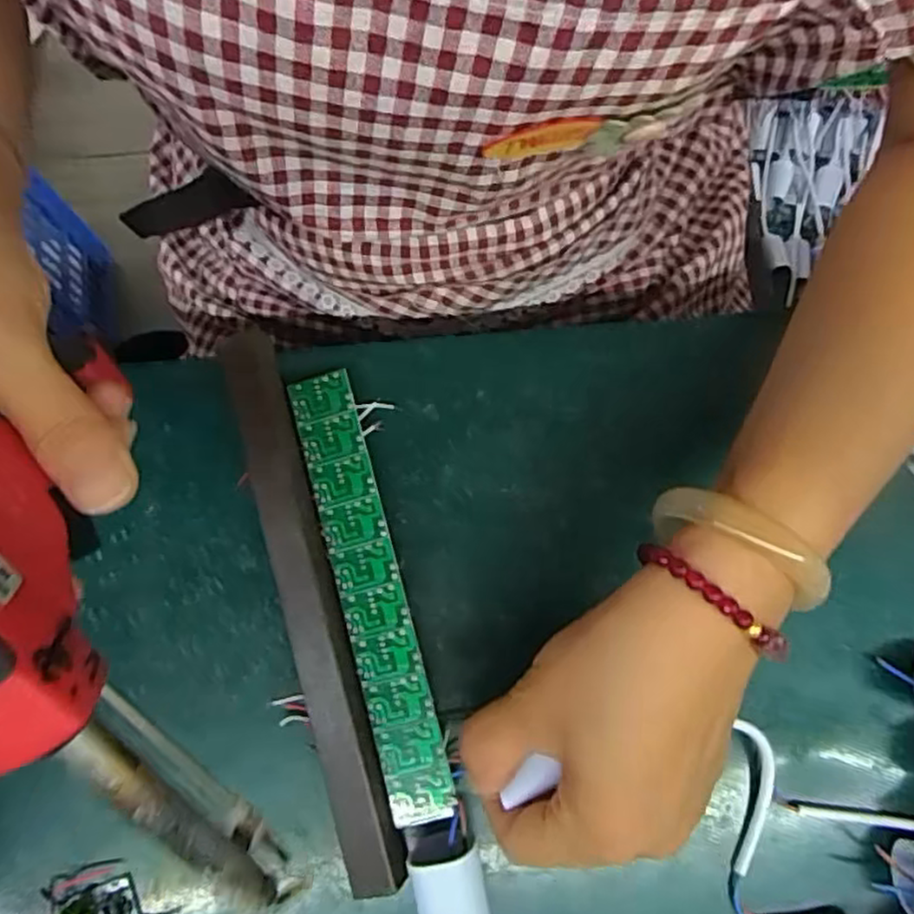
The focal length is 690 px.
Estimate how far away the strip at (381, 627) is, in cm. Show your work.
Edge pixels: (319, 377), (428, 824)
Real span ≈ 19.5 cm
Span in the image = sqrt((428 - 319)^2 + (824 - 377)^2) = 460 px
Depth = focal length * real span / span in the image = 690 * 19.5 / 460 = 29.2 cm
